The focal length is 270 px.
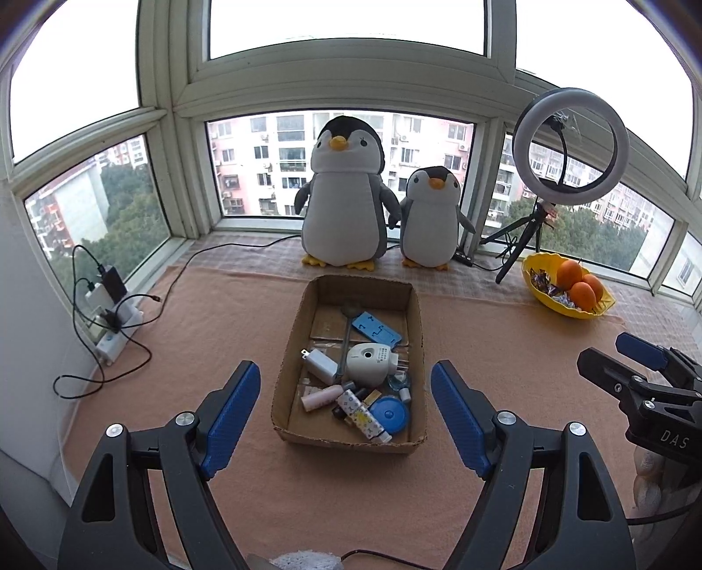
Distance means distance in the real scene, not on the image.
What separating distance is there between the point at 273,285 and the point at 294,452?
31.8 centimetres

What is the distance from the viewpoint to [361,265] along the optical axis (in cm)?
55.5

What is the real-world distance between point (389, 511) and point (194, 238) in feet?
2.448

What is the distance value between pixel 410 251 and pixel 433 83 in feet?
1.131

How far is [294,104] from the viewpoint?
0.450m

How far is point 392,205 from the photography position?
19.88 inches

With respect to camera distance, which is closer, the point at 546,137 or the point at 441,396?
the point at 441,396

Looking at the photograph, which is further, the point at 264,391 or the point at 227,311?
the point at 227,311

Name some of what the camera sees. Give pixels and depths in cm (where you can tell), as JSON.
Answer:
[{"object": "tripod", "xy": [570, 144]}, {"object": "white charger plug", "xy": [320, 364], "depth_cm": 33.8}, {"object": "patterned tube", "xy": [364, 416], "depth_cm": 29.1}, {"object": "cardboard box", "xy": [287, 364], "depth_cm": 32.2}, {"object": "grey spoon", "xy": [347, 337], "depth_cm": 39.8}, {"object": "blue flat holder", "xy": [377, 329], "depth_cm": 41.5}]

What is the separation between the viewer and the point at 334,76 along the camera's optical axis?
1.242ft

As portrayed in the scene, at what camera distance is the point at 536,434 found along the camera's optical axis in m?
0.065

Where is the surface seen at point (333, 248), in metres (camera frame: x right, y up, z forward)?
(-0.026, 0.087, 0.531)

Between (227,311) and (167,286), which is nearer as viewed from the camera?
(227,311)

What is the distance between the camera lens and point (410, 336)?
403 millimetres

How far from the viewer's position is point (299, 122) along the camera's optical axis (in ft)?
1.676

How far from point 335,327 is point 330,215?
215 mm

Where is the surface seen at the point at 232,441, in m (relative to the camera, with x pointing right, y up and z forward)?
(-0.041, -0.054, 0.081)

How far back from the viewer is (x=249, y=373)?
105 millimetres
